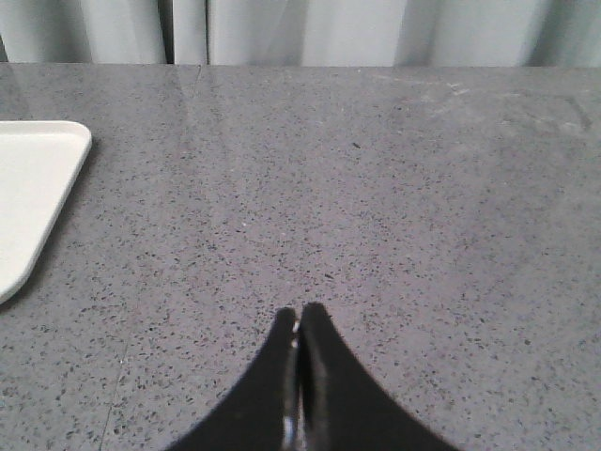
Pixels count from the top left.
> Looking at this photo, is point (45,376) farther from the camera than point (423,104)?
No
> Checking: how far is point (25,321) from my camera right now?
About 11.0 inches
> Checking: how far is point (175,117) from my camera right now?
About 18.6 inches
